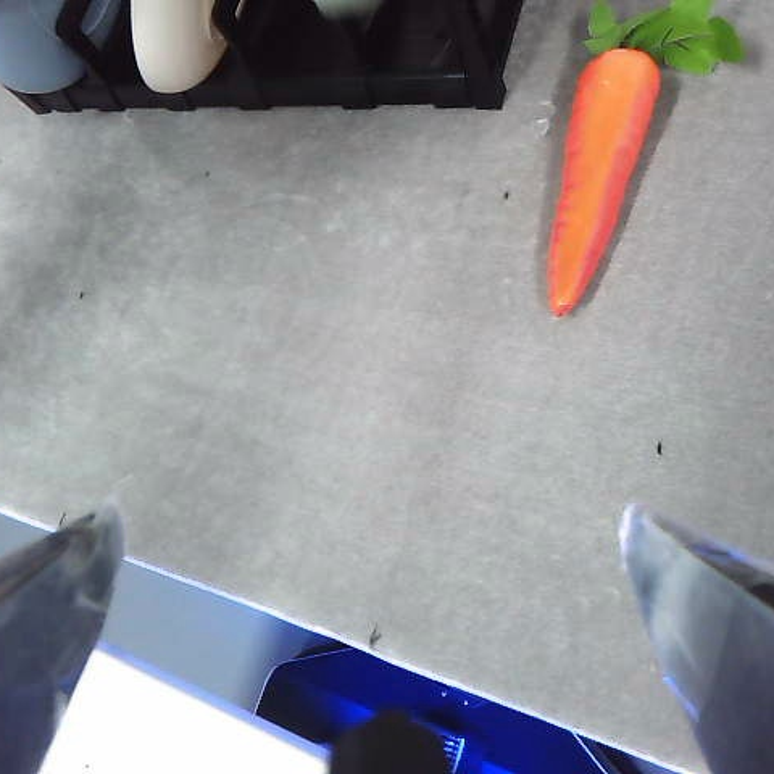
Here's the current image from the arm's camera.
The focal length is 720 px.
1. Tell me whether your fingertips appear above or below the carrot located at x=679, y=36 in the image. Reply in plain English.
In the image, the fingertips are below the carrot located at x=679, y=36.
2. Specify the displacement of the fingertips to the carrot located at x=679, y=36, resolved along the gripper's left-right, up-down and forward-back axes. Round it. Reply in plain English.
15 centimeters right, 10 centimeters up and 30 centimeters forward, relative to the hand.
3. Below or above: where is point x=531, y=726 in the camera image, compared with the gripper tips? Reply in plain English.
Point x=531, y=726 appears below the gripper tips in the camera image.
